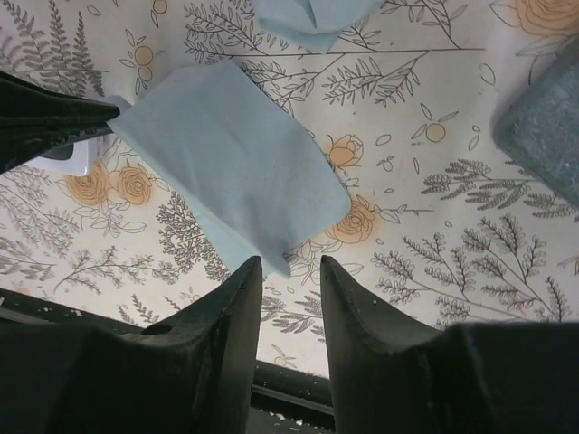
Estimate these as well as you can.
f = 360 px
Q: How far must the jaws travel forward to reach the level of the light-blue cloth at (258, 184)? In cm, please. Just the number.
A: 6.6
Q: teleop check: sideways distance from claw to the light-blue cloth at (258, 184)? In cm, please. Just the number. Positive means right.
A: -1.8
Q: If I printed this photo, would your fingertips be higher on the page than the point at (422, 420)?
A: yes
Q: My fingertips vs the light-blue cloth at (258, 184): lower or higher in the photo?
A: lower
